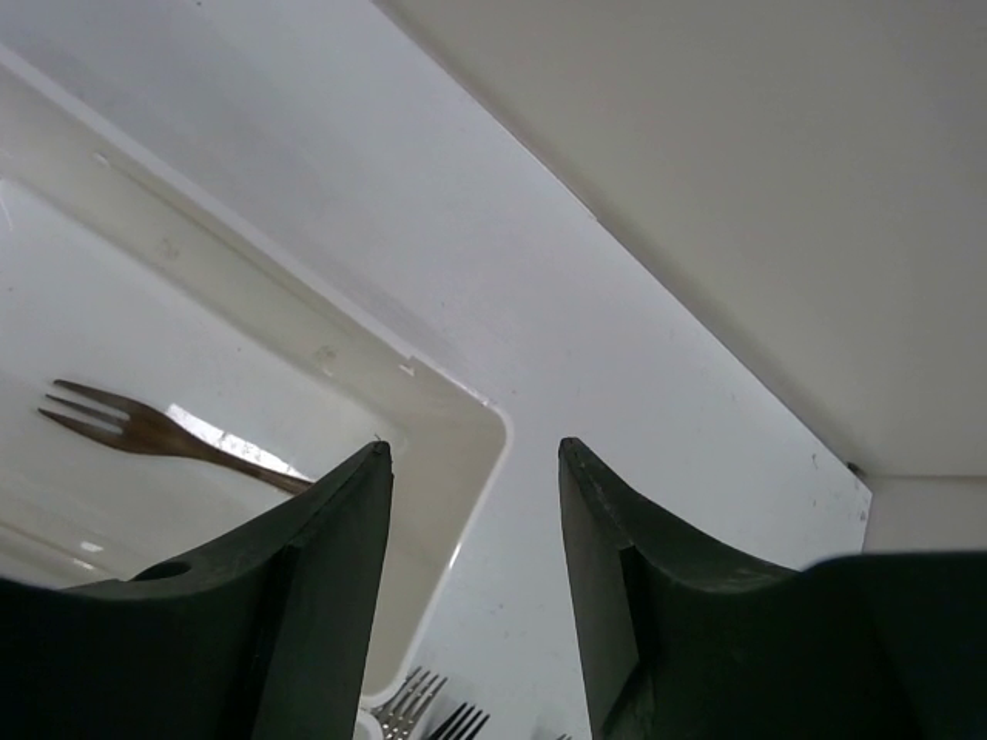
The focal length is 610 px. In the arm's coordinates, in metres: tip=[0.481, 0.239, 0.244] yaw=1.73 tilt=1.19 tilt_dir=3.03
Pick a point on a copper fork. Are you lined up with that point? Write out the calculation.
Copper fork: pixel (139, 430)
Spot straight below the gripper: (272, 489)
Gap right in the image ~ -0.064 m
Gap up in the image ~ 0.025 m
Image right, in the arm's axes = (cos(yaw), sin(yaw)) = (cos(1.73), sin(1.73)) = (-0.159, 0.987)
Image up, in the arm's axes = (-sin(yaw), cos(yaw)) = (-0.987, -0.159)
Move = gap right * image right + gap up * image up = -0.064 * (-0.159, 0.987) + 0.025 * (-0.987, -0.159) = (-0.014, -0.067) m
New position = tip + move = (0.481, 0.239) + (-0.014, -0.067) = (0.467, 0.172) m
Distance to move = sqrt((-0.014)**2 + (-0.067)**2) = 0.068 m
Lined up (within 0.02 m)? 0.068 >= 0.02, so no
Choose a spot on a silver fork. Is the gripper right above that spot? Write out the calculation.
Silver fork: pixel (403, 713)
Spot straight below the gripper: (272, 489)
Gap right in the image ~ 0.081 m
Gap up in the image ~ -0.121 m
Image right, in the arm's axes = (cos(yaw), sin(yaw)) = (cos(1.73), sin(1.73)) = (-0.159, 0.987)
Image up, in the arm's axes = (-sin(yaw), cos(yaw)) = (-0.987, -0.159)
Move = gap right * image right + gap up * image up = 0.081 * (-0.159, 0.987) + (-0.121) * (-0.987, -0.159) = (0.107, 0.099) m
New position = tip + move = (0.481, 0.239) + (0.107, 0.099) = (0.588, 0.338) m
Distance to move = sqrt(0.107**2 + 0.099**2) = 0.146 m
Lined up (within 0.02 m)? 0.146 >= 0.02, so no
